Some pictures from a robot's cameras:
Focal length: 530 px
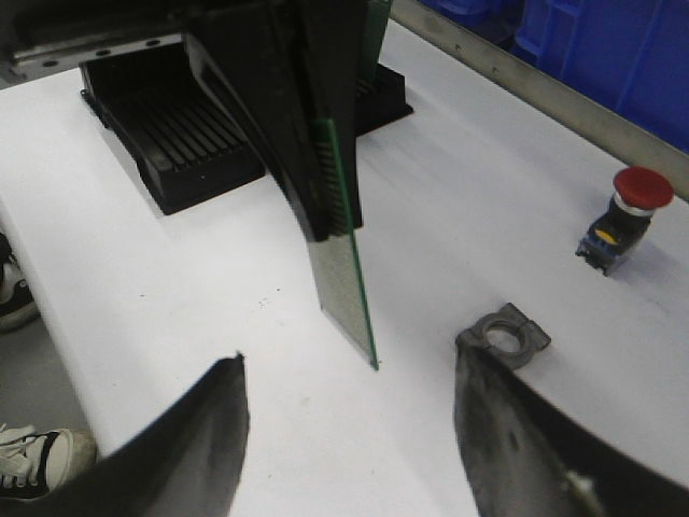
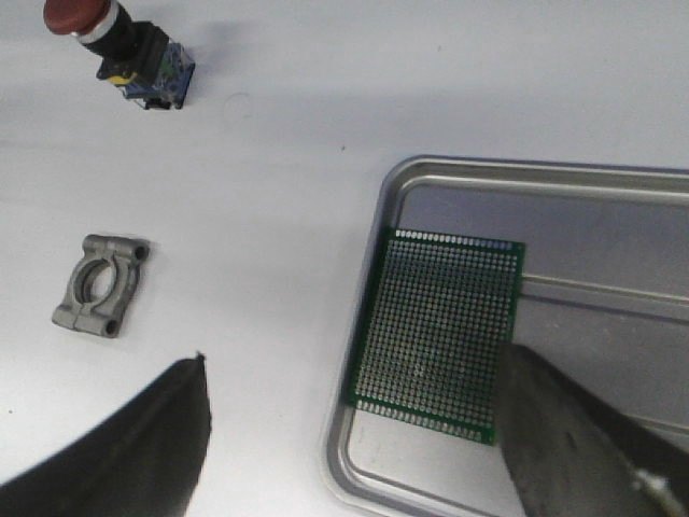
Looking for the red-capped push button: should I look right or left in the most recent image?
left

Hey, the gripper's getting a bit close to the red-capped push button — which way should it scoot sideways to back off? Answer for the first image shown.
left

